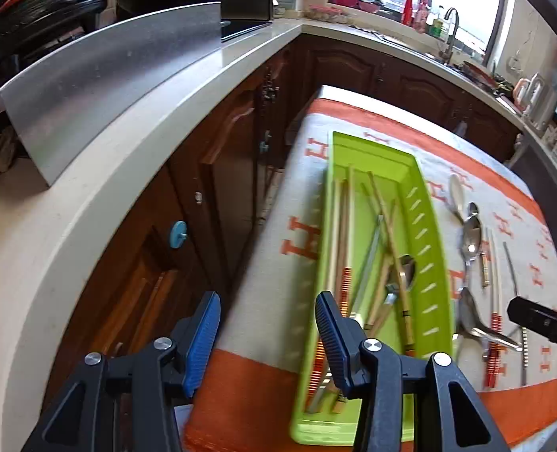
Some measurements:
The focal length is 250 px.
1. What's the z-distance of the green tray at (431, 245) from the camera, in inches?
I'd say 8.0 in.
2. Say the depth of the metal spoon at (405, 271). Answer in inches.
8.0 in, roughly.
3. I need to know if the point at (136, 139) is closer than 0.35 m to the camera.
yes
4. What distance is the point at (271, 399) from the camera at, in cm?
Looks like 14.7 cm.
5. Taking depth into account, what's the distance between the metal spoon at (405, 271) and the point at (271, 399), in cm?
About 16.0 cm.
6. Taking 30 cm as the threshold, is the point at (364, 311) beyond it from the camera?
no
